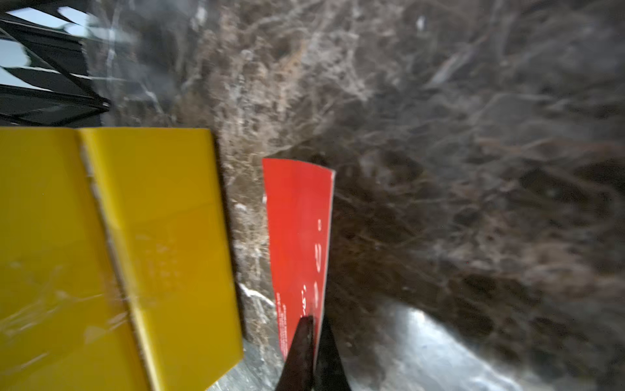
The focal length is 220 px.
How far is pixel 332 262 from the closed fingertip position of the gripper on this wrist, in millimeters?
32

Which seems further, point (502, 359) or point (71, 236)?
point (71, 236)

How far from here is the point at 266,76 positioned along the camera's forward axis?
125mm

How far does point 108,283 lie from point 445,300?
0.18 m

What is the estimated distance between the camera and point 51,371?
0.12 m

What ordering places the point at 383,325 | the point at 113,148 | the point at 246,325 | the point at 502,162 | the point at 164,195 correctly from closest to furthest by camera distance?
1. the point at 502,162
2. the point at 383,325
3. the point at 113,148
4. the point at 164,195
5. the point at 246,325

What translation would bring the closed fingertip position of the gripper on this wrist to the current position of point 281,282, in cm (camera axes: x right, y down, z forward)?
(-1.9, 0.1, 5.3)

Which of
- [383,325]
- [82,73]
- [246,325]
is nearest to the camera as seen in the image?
[383,325]

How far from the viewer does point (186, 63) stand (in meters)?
0.19

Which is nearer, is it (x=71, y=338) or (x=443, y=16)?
(x=443, y=16)

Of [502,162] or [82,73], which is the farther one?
[82,73]

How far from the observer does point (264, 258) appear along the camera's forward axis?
0.536 feet

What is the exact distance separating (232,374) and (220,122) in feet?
0.88

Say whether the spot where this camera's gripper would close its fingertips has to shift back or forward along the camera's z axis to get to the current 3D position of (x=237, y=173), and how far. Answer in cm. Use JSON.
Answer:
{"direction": "forward", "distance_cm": 7.1}

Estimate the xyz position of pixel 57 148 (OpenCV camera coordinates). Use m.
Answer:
(-0.125, -0.024, 0.109)

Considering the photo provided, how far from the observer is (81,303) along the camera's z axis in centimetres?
12.4

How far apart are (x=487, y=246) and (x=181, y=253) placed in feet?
0.58

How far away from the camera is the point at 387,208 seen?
0.09 meters

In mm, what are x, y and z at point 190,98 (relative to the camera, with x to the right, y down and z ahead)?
(-106, -85, 197)

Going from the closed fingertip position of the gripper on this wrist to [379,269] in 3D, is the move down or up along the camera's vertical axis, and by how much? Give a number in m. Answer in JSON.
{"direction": "up", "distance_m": 0.022}

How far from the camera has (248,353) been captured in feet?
0.72

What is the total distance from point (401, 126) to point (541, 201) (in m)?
0.04

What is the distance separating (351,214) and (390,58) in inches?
2.36

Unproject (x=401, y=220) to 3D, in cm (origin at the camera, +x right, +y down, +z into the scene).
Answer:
(3.7, 0.7, 8.7)

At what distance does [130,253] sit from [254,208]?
80 millimetres

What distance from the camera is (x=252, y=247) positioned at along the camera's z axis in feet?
0.57

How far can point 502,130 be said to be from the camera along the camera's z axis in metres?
0.06
